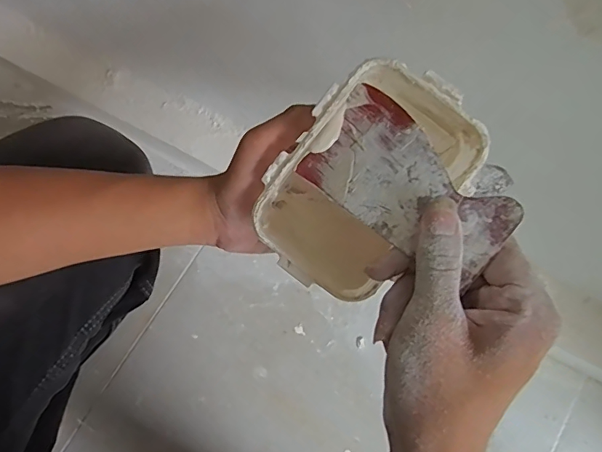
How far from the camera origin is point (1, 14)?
766 millimetres

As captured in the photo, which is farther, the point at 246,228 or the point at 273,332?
the point at 273,332

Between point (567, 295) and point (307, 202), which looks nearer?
point (307, 202)

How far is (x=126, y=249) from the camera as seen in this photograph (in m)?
0.334

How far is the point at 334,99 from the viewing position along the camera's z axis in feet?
0.930

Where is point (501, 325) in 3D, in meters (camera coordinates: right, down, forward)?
(0.095, 0.047, 0.226)

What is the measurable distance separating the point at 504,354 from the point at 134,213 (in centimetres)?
23.9

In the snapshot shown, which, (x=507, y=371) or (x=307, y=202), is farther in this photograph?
(x=307, y=202)

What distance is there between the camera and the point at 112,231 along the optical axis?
1.034 feet

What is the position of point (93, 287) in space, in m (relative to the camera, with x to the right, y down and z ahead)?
(-0.167, 0.049, 0.364)

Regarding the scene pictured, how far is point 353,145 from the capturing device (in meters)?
0.289

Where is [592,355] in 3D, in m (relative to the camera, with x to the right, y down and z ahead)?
(0.423, 0.188, 0.703)

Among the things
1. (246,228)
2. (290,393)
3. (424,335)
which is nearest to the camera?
(424,335)

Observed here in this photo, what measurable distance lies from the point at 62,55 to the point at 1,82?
6.63 inches

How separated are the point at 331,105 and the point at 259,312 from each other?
494mm

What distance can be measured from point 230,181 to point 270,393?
476mm

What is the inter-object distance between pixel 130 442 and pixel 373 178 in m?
0.590

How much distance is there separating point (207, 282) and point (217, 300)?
0.111 feet

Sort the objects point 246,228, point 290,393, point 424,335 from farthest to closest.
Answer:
point 290,393 → point 246,228 → point 424,335

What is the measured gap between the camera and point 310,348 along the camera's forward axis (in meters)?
0.709

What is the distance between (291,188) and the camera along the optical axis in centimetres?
33.7

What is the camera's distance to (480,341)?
0.226m

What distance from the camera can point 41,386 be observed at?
354 millimetres
